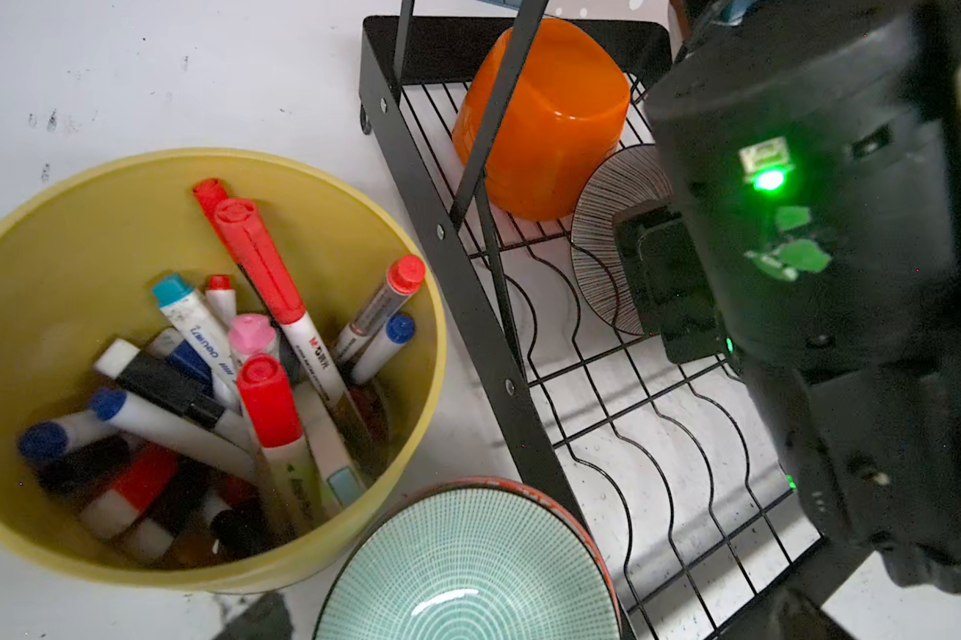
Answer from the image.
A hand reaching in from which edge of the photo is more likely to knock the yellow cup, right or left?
left
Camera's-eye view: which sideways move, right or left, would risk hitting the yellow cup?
left
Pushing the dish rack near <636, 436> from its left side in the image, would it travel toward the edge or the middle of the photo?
the edge
